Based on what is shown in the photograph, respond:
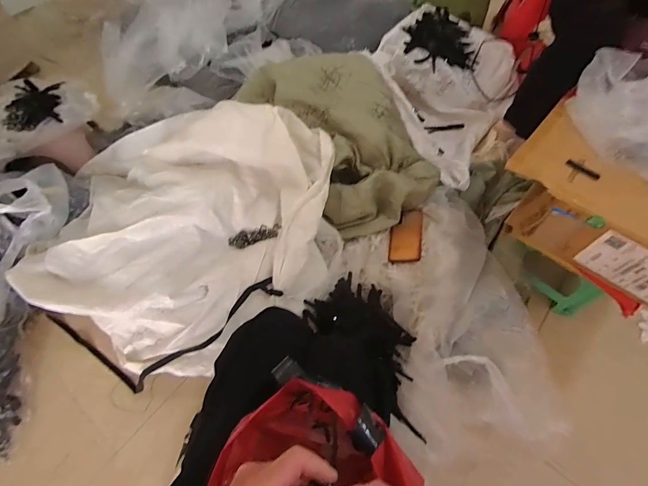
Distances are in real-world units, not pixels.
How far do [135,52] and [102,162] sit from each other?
40.3 centimetres

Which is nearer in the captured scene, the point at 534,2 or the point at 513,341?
the point at 513,341

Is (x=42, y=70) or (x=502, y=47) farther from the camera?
(x=42, y=70)

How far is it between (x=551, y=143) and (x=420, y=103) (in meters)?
0.568

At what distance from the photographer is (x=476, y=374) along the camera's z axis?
791 millimetres

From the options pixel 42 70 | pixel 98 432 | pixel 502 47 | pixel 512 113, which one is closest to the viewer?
pixel 98 432

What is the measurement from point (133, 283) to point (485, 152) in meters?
1.071

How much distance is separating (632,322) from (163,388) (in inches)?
47.38

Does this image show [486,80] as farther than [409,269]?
Yes

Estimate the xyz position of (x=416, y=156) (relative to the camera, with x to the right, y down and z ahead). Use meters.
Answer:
(0.238, -0.226, 0.869)

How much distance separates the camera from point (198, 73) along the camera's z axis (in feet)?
3.671

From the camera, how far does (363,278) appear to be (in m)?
0.857

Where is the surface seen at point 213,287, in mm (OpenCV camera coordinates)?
(-246, 97, 741)

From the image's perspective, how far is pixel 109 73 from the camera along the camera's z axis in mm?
1030

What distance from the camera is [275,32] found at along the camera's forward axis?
1.257 m

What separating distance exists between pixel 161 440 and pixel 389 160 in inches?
32.82

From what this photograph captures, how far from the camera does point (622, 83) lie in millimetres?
725

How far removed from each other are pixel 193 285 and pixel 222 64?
0.830 metres

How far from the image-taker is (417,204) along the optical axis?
87.3 cm

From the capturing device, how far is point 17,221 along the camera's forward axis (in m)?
0.795

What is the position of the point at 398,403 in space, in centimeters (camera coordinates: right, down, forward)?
(16.1, 34.8, 75.9)

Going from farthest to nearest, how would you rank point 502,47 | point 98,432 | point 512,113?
point 502,47, point 512,113, point 98,432

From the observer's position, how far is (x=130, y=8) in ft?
3.943
